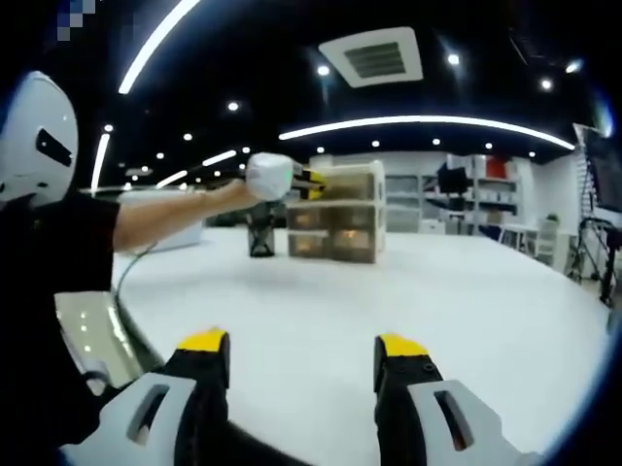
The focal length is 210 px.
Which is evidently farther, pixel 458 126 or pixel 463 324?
pixel 458 126

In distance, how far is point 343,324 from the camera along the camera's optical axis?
0.22m

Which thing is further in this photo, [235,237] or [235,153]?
[235,153]

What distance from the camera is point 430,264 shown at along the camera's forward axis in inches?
17.10

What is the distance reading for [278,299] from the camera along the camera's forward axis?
0.30 metres

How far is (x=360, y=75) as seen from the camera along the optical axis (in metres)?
1.74

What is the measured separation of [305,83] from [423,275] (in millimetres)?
3135

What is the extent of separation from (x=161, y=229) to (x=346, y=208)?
385 mm

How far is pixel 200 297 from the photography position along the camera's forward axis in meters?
0.29

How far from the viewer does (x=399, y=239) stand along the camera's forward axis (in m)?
0.87

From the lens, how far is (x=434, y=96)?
2191mm

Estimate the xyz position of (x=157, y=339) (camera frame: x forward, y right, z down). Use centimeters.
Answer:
(16.5, -16.4, 11.1)

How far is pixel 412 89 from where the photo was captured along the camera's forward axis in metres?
2.20

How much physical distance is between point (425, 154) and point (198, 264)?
18.242 ft

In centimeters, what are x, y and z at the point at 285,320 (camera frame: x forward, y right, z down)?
(23.3, -2.4, 9.7)

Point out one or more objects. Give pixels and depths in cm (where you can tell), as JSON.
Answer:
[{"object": "ceiling vent", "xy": [374, 58]}, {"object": "monitor", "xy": [452, 180], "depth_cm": 234.5}]

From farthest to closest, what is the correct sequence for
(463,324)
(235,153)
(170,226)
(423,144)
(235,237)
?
(235,153) > (423,144) > (235,237) > (170,226) > (463,324)

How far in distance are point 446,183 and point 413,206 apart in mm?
2125
